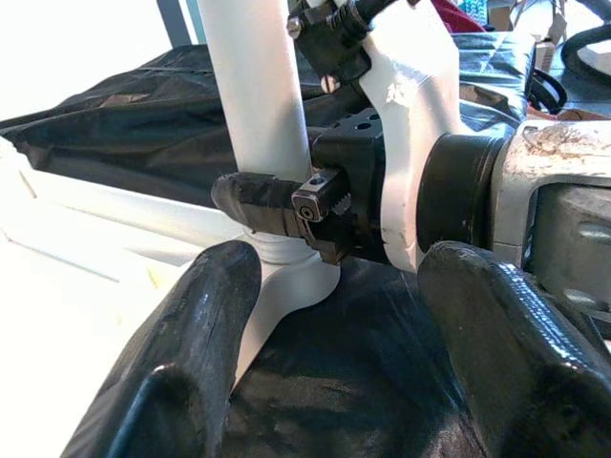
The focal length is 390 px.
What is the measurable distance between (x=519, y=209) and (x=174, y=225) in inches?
8.22

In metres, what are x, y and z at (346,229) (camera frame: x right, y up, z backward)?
(0.013, -0.001, -0.139)

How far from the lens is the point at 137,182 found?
341 millimetres

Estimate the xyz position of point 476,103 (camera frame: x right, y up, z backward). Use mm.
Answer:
(174, 129, -399)

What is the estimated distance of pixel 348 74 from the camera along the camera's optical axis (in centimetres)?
11.3

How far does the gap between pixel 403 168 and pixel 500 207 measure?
29 millimetres

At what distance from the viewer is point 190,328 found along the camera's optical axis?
64 mm

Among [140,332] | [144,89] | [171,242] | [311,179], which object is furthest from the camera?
[144,89]

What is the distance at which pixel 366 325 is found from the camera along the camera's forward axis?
20.5cm

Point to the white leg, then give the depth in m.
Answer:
(259,95), 0.155 m

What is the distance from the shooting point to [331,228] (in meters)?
0.141

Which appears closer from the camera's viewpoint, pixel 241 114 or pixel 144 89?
pixel 241 114

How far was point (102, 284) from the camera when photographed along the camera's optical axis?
9.15 inches

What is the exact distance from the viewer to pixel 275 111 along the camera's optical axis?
0.522ft

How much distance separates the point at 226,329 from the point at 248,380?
13.0cm

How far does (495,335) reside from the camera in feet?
0.220

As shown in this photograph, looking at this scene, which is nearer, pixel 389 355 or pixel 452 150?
pixel 452 150

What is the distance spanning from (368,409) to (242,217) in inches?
4.01
